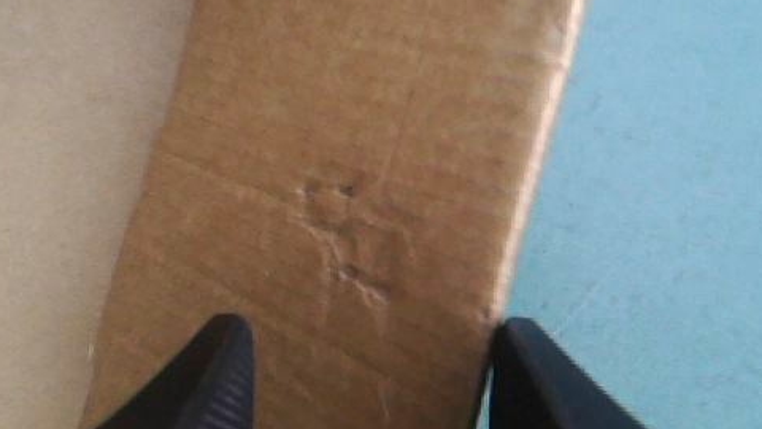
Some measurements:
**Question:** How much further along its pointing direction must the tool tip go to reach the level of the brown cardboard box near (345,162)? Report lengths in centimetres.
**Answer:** 3.3 cm

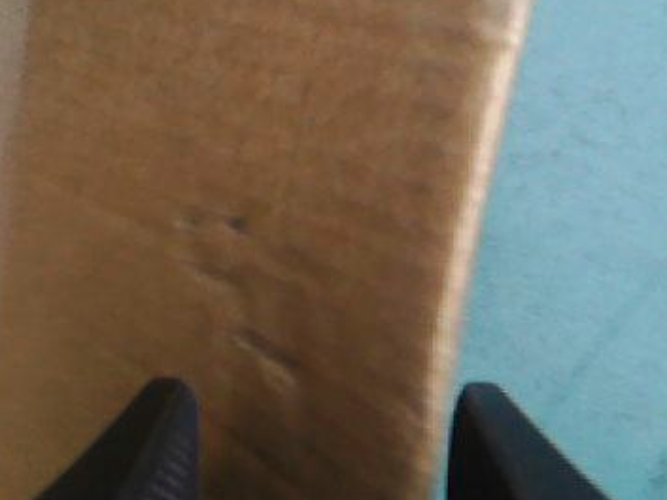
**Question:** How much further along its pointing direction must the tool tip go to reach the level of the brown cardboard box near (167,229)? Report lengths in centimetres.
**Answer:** 3.2 cm

